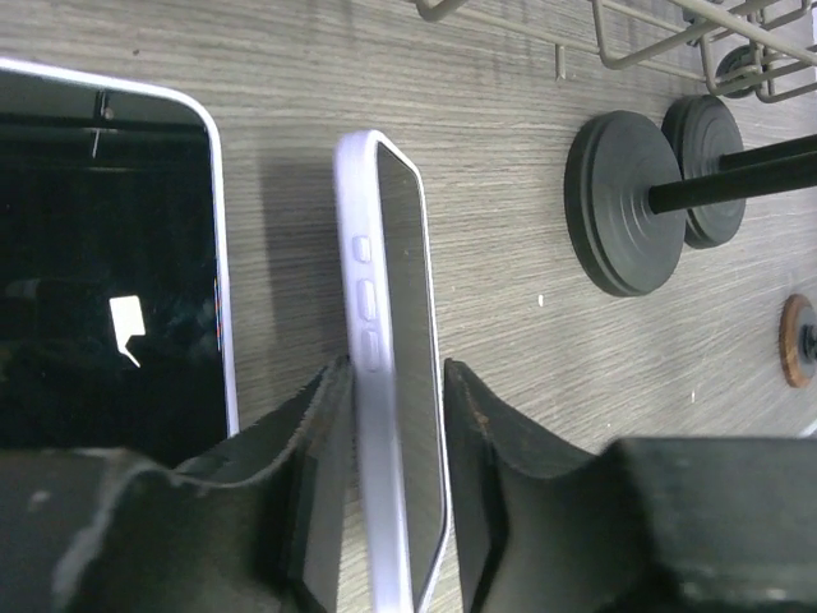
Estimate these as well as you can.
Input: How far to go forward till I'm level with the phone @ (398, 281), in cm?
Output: 2.2 cm ahead.
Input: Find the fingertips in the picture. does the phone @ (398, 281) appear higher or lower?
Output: In the picture, the phone @ (398, 281) appears higher than the fingertips.
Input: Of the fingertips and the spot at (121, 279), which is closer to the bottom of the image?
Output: The fingertips are nearer the bottom of the image than the spot at (121, 279).
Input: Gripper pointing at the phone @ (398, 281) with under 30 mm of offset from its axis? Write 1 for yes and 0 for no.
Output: 1
